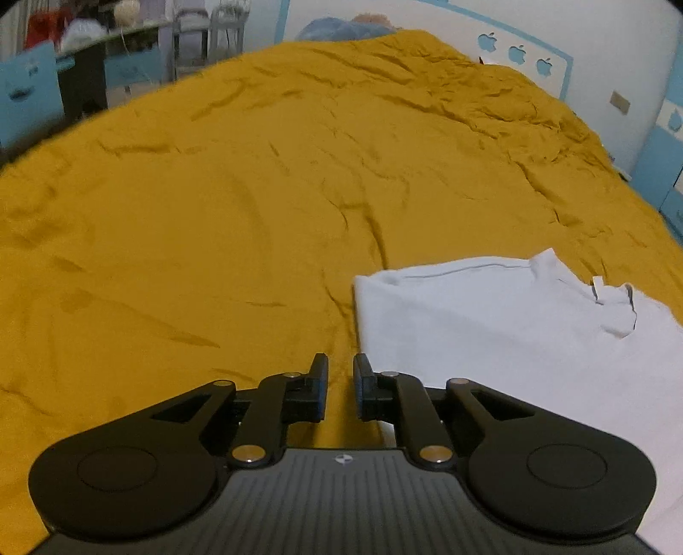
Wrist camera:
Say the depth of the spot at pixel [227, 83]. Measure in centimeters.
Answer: It's roughly 54.4 cm from the lens.
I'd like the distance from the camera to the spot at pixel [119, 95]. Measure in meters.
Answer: The depth is 1.188 m.
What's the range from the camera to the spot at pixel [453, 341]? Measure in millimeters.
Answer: Roughly 183 mm.
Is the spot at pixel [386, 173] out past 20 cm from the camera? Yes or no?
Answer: yes
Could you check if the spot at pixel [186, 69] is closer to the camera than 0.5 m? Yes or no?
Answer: no
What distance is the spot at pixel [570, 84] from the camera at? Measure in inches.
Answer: 46.1 in, roughly.
